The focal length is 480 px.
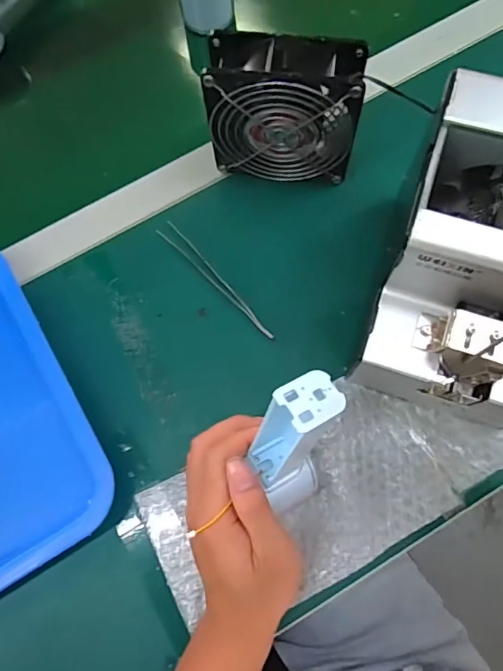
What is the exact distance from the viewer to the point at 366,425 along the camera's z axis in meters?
0.372

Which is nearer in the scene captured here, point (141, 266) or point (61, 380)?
point (61, 380)

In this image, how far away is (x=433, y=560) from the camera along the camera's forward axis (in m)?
1.077

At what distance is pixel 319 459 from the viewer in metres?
0.364

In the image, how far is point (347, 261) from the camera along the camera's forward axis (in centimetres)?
42.1

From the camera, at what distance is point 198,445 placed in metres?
0.318

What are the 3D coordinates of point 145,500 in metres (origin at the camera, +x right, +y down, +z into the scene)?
(-0.082, 0.127, 0.368)

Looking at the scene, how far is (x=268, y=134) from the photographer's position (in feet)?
1.272

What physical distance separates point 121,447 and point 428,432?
0.243 metres

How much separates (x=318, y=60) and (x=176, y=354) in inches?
9.73

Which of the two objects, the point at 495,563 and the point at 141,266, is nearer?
the point at 141,266

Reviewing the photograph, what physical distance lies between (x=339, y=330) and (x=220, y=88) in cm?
20.7

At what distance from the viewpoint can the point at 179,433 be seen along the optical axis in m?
0.386

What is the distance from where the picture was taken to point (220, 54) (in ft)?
1.163

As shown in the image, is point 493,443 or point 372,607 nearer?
point 493,443

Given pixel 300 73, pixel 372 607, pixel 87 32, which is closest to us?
pixel 300 73

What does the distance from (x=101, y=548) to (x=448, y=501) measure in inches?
10.46

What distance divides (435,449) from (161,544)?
22.1 centimetres

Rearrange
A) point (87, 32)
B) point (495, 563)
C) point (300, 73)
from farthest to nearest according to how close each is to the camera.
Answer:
point (495, 563), point (87, 32), point (300, 73)

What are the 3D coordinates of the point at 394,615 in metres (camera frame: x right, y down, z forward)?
(0.144, 0.281, 0.480)

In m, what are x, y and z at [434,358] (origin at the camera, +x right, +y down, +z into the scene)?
(0.119, 0.015, 0.311)

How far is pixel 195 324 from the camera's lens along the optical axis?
407mm

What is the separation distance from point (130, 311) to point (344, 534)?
0.249 m
